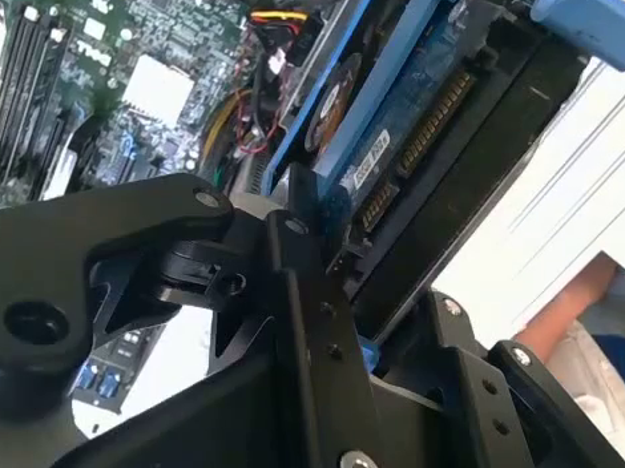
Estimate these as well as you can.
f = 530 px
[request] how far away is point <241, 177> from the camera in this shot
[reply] Roughly 15 inches.
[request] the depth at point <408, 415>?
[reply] Roughly 3 inches.
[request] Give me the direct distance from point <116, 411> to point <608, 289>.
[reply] Roughly 31 inches.
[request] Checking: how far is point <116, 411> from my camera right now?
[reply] Roughly 18 inches.
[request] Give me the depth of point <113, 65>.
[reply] Roughly 17 inches.
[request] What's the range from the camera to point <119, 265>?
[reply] Roughly 4 inches.
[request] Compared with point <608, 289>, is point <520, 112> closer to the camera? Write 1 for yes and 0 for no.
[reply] 1
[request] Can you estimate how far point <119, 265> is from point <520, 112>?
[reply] Roughly 3 inches.
